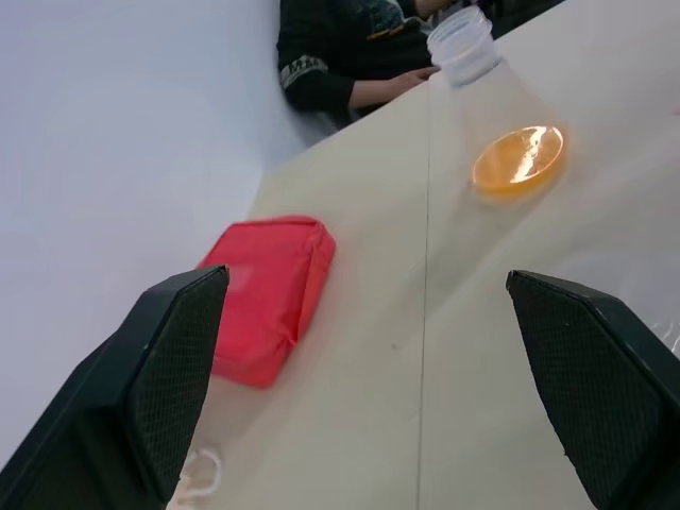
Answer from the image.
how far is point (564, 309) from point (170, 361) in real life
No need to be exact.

Approximately 3 inches

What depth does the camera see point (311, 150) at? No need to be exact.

Approximately 34 inches

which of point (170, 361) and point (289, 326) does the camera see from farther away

Point (289, 326)

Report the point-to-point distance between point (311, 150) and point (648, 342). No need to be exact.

Approximately 33 inches

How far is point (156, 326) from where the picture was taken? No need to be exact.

Approximately 3 inches

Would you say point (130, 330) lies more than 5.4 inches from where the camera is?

No

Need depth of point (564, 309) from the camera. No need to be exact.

Approximately 3 inches

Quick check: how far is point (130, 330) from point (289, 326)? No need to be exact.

Approximately 16 inches

